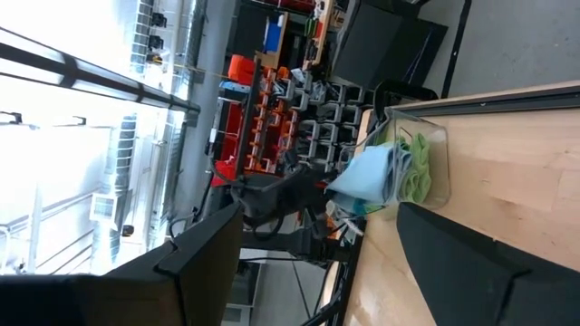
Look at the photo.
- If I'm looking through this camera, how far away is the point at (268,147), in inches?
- Estimated at 98.3 inches.
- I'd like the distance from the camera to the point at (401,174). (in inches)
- Roughly 18.8 inches from the viewpoint.
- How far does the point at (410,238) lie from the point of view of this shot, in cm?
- 9.7 centimetres or so.
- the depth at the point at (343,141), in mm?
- Around 2428 millimetres.
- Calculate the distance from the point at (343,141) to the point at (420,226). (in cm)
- About 238.0 centimetres apart.
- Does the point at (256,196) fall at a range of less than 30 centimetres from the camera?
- No
